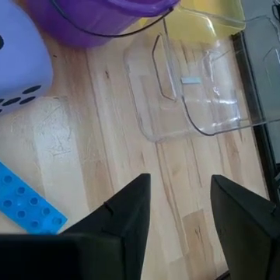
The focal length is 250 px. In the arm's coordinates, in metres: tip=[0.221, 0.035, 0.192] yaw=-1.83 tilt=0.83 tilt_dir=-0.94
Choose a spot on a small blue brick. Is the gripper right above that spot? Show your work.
Small blue brick: at (14, 197)
Where the gripper would land: (60, 197)
Error right in the image ≈ -0.046 m
Error up in the image ≈ -0.002 m
Image right, in the arm's axes = (cos(yaw), sin(yaw)) = (cos(-1.83), sin(-1.83)) = (-0.256, -0.967)
Image up, in the arm's axes = (-sin(yaw), cos(yaw)) = (0.967, -0.256)
Move = error right × image right + error up × image up = -0.046 × (-0.256, -0.967) + (-0.002) × (0.967, -0.256) = (0.010, 0.045) m
Target = tip + move = (0.221, 0.035) + (0.010, 0.045) = (0.231, 0.080) m
Length of the move = √(0.010² + 0.045²) = 0.046 m
Lined up (within 0.02 m)? 0.046 ≥ 0.02, so no
